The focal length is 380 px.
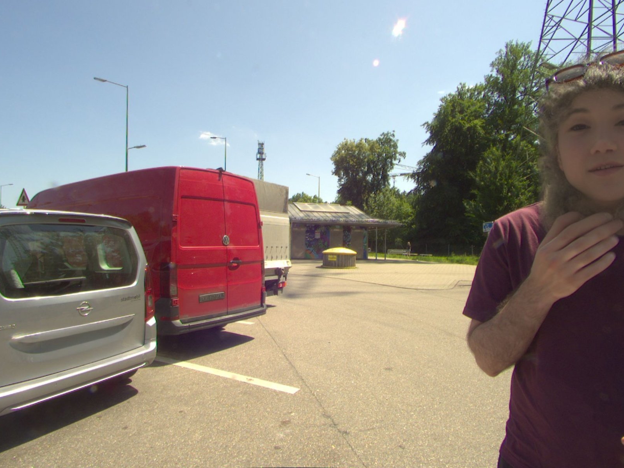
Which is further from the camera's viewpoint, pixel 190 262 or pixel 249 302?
pixel 249 302

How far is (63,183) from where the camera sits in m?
6.48

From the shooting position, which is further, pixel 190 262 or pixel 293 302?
pixel 293 302

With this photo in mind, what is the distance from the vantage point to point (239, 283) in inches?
223

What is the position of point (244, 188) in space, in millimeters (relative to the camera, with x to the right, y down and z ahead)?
(-1053, -682, 5920)

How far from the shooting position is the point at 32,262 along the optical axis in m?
2.92

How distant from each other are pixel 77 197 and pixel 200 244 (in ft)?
9.08

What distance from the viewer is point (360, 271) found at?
64.8ft

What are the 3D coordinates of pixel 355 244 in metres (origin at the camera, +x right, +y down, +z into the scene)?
(3.44, 0.79, 30.57)

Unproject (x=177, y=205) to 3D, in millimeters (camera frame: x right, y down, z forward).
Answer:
(-1746, -359, 4887)

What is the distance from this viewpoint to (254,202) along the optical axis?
6098 millimetres

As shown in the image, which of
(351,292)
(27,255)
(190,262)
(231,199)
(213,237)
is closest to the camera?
(27,255)

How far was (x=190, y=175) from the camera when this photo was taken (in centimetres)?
509

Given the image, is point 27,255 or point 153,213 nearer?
point 27,255

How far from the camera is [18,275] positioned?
9.86ft

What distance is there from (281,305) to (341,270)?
10.7 metres

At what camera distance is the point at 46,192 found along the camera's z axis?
6.97 metres

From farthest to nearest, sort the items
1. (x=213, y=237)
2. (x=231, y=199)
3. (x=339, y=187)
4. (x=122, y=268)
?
(x=339, y=187), (x=231, y=199), (x=213, y=237), (x=122, y=268)

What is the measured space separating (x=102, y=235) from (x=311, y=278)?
44.7 ft

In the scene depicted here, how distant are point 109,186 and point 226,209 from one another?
1.88 m

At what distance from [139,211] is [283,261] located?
14.9ft

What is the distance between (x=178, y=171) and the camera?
195 inches

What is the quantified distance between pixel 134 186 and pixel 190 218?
1.07 meters
